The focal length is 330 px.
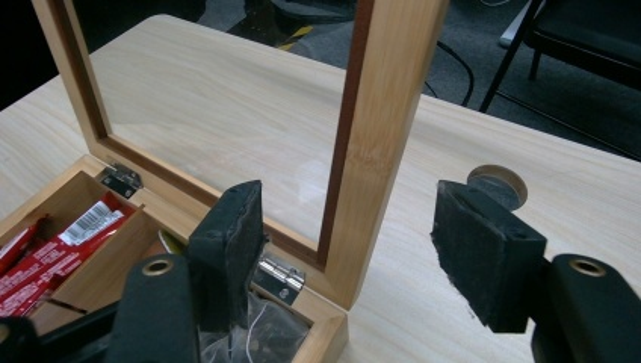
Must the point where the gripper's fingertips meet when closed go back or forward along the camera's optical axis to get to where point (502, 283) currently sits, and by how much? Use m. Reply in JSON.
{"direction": "back", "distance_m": 0.043}

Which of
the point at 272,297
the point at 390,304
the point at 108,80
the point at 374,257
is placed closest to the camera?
the point at 272,297

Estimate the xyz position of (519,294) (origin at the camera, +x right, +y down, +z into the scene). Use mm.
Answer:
(42, 24, 69)

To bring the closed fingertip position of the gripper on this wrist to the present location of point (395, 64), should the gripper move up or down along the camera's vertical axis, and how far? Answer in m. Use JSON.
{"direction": "up", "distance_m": 0.042}

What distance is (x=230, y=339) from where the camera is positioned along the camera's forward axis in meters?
0.18

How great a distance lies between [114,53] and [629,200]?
1.302 ft

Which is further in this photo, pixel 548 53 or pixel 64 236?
pixel 548 53

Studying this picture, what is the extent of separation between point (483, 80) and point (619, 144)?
48.1 centimetres

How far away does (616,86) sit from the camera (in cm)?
119.3

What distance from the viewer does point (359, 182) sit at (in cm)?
12.7

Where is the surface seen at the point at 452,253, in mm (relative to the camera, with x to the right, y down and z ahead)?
(34, 19, 84)

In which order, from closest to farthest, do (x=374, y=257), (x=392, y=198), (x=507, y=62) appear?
(x=374, y=257), (x=392, y=198), (x=507, y=62)

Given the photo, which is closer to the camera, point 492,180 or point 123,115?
point 123,115

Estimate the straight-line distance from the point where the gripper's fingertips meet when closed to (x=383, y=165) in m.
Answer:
0.02

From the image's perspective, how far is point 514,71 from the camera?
1283 mm

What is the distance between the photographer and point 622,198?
273 mm

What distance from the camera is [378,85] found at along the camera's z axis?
0.342 ft

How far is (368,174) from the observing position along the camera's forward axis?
4.85 inches

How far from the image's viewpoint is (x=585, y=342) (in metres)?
0.05

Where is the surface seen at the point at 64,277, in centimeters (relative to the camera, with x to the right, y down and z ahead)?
(-15.8, 5.9, 20.1)

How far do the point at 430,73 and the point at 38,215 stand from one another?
4.439ft

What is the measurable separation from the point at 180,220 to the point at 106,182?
7.6 centimetres

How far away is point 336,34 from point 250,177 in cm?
9.1

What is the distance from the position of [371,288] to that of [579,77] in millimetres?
1445

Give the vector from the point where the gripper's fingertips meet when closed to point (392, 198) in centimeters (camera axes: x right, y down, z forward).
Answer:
(5.5, 0.9, 17.9)

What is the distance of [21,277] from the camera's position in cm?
20.2

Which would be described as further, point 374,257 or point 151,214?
point 374,257
